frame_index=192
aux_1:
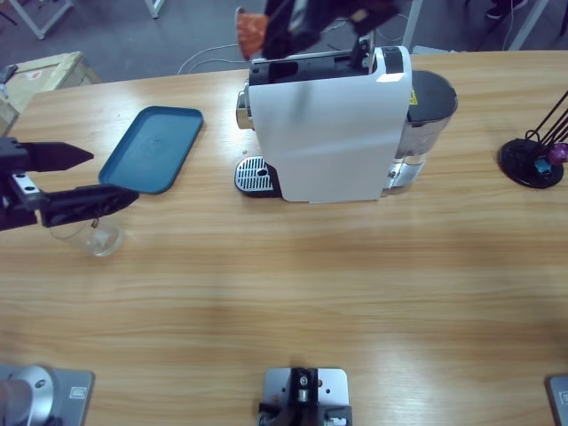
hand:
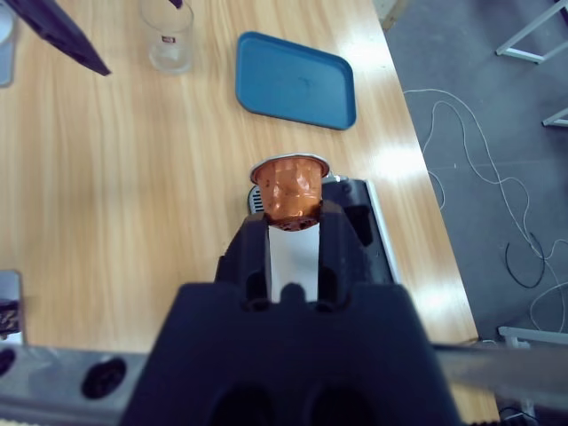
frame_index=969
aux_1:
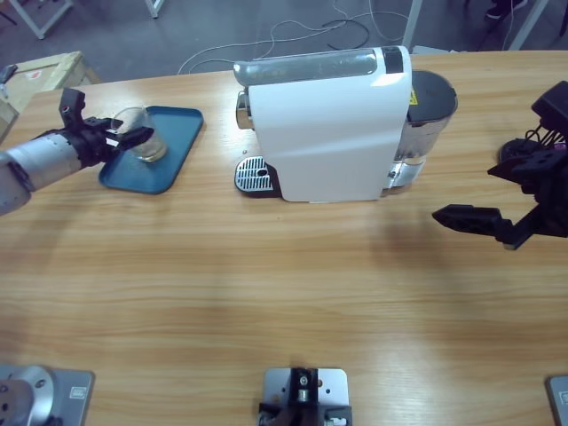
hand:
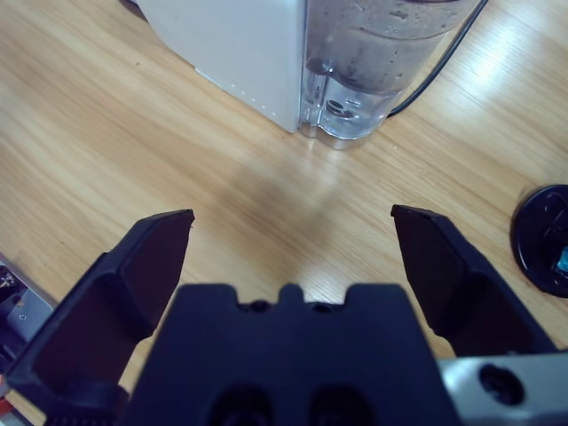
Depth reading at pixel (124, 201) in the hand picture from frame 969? 0.261 metres.
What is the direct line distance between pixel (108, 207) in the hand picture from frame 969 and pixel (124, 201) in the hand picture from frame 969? Approximately 0.017 metres.
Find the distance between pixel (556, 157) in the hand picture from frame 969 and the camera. It's roughly 0.264 metres from the lens.
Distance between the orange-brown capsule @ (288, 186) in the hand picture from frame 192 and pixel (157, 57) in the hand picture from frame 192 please The distance is about 0.430 metres.
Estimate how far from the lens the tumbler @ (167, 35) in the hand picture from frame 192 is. It's 0.371 metres away.
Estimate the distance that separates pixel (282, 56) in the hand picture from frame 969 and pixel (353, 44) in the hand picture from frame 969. My estimate is 0.051 metres.
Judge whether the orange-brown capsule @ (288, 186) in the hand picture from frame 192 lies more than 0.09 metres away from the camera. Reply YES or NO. YES
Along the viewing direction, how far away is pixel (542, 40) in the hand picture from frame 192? Close to 2.568 metres.
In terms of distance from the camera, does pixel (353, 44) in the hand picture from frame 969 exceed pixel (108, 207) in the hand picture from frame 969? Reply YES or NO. NO
